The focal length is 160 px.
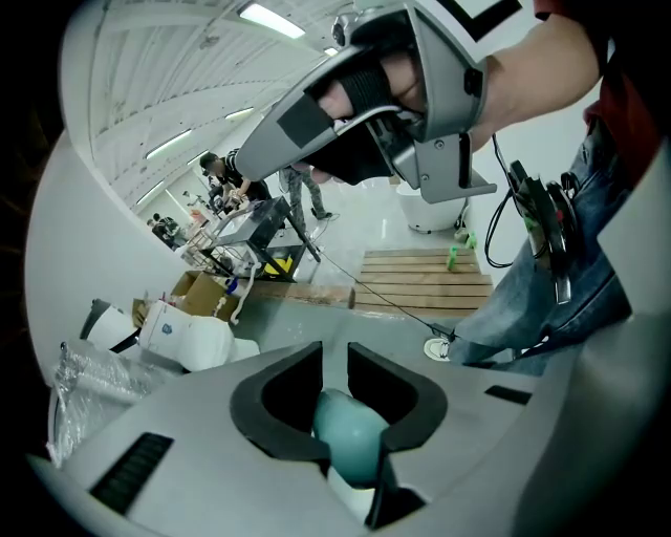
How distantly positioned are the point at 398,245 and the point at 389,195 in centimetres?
114.2

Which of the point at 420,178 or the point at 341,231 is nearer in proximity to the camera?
the point at 420,178

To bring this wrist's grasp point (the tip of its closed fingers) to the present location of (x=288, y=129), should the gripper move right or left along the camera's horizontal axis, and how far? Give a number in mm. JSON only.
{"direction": "left", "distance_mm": 34}

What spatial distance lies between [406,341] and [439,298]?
436 millimetres

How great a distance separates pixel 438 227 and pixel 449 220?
0.13 metres

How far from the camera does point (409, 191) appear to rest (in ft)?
4.66

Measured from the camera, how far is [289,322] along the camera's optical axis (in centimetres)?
119.4

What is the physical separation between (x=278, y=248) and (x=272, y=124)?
72.40 inches

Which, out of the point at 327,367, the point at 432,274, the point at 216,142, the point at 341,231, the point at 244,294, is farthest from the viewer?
the point at 216,142

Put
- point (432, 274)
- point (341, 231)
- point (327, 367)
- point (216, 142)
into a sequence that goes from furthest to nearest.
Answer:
point (216, 142) > point (341, 231) > point (432, 274) > point (327, 367)

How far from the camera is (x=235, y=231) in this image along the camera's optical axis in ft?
4.02

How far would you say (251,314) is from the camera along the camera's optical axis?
1384mm

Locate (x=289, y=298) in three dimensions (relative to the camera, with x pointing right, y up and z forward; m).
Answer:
(-0.405, -0.279, 1.350)

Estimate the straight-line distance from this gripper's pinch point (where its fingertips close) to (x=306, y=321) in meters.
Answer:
1.13

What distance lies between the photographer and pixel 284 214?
1296 mm

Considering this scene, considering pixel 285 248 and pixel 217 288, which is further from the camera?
pixel 285 248

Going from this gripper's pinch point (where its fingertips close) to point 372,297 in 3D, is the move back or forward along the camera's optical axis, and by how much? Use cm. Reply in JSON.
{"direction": "forward", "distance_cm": 111.7}

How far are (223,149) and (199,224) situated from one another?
3.67m

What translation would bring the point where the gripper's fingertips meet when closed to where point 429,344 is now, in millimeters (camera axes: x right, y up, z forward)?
(510, -381, 651)

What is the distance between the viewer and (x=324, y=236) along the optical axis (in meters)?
2.26

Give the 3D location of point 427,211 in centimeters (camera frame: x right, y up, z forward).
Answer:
(91.9, 56.0, 143.3)

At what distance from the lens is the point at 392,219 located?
1.98 meters

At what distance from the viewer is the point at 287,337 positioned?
1.12 m

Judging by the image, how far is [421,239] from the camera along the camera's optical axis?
63.46 inches

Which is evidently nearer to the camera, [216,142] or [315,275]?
[315,275]

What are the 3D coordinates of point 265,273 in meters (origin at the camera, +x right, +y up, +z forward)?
(-0.695, -0.065, 1.495)

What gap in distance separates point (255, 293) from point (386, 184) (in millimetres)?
2701
